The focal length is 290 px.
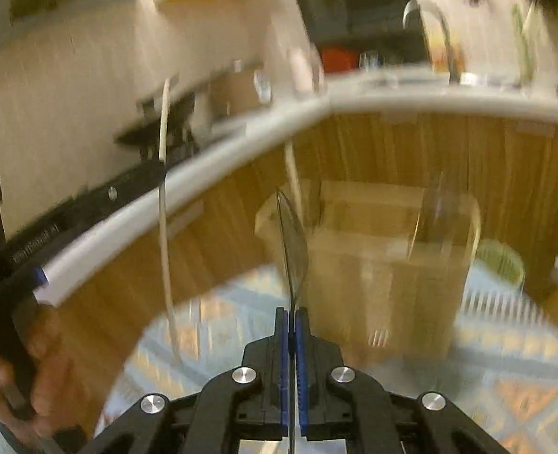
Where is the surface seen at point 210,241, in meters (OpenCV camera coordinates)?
(-0.180, 0.037, 0.755)

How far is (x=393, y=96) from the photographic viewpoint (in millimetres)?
889

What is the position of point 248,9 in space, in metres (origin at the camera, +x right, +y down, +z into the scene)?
(-0.188, -1.238, 1.306)

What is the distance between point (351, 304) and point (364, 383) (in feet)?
0.622

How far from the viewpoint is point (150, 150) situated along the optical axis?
894 mm

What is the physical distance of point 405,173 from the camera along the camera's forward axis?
1045mm

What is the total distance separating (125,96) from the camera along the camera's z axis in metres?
1.013

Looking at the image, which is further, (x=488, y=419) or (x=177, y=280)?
(x=177, y=280)

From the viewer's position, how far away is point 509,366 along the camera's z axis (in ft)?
0.657

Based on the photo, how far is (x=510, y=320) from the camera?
0.789ft

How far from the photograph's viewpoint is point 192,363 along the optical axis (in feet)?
1.071

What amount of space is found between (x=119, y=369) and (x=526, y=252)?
56.14 inches

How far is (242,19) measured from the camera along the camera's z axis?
1.355 meters

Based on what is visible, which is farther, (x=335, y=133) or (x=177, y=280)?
(x=335, y=133)

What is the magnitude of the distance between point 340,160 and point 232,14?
41.75 inches

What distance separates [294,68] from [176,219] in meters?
0.950

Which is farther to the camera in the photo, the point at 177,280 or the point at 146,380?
the point at 177,280

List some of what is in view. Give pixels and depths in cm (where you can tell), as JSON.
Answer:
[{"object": "patterned blue cloth", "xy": [529, 395]}, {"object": "clear plastic spoon", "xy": [293, 243]}, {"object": "beige slotted basket", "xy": [368, 262], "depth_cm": 21.0}]
